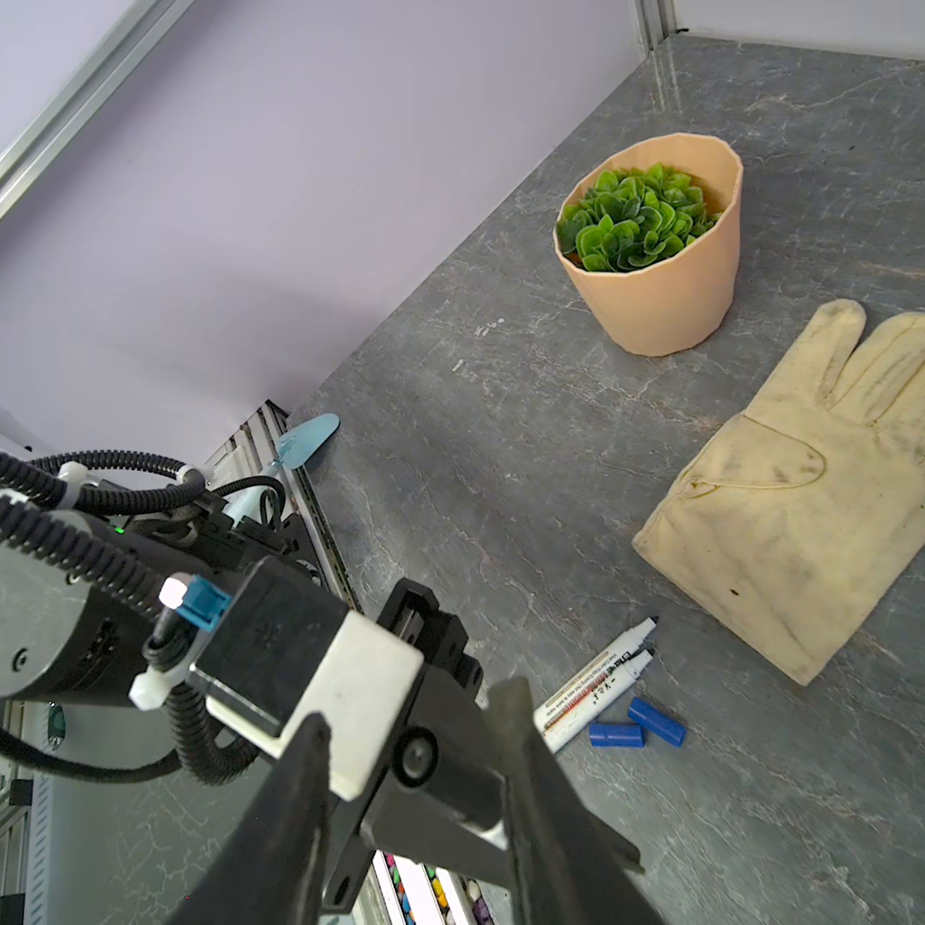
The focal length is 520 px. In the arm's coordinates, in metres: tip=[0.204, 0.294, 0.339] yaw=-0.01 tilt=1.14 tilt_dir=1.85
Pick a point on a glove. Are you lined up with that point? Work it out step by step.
Glove: pixel (827, 487)
Spot straight below the gripper: (678, 793)
Offset right in the image ~ 0.140 m
Offset up in the image ~ 0.163 m
Image right, in the arm's axes = (cos(yaw), sin(yaw)) = (cos(-0.01), sin(-0.01)) = (1.000, -0.010)
Image up, in the arm's axes = (-sin(yaw), cos(yaw)) = (0.010, 1.000)
Move = offset right * image right + offset up * image up = 0.140 * (1.000, -0.010) + 0.163 * (0.010, 1.000) = (0.142, 0.162) m
New position = tip + move = (0.204, 0.294) + (0.142, 0.162) = (0.346, 0.456) m
Length of the move = sqrt(0.142**2 + 0.162**2) = 0.215 m
Lined up (within 0.02 m)? 0.215 >= 0.02, so no
